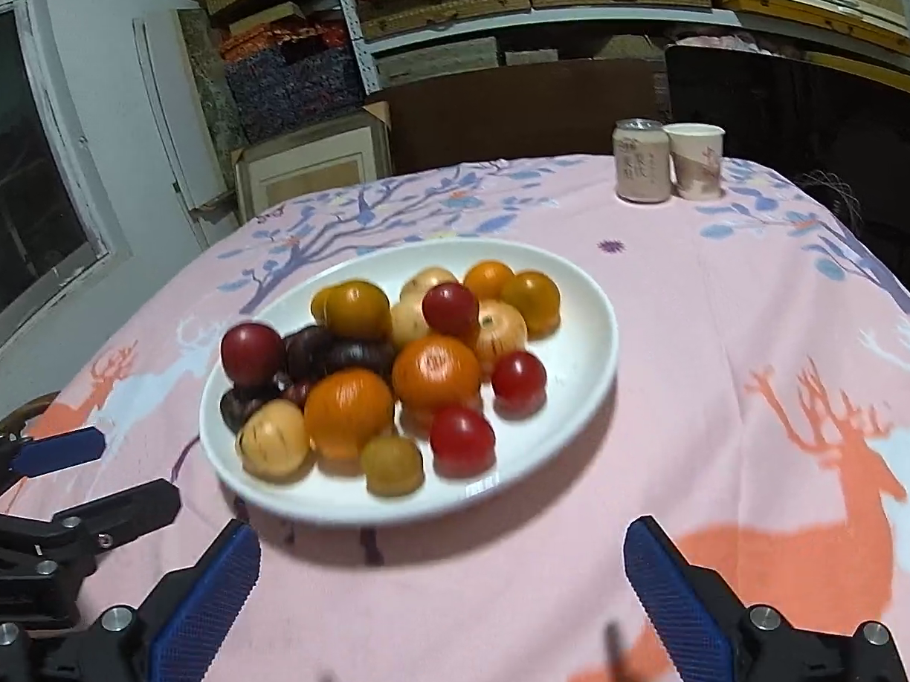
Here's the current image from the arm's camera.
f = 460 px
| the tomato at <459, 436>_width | 2.9 cm |
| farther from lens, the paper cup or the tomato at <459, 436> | the paper cup |
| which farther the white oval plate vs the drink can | the drink can |
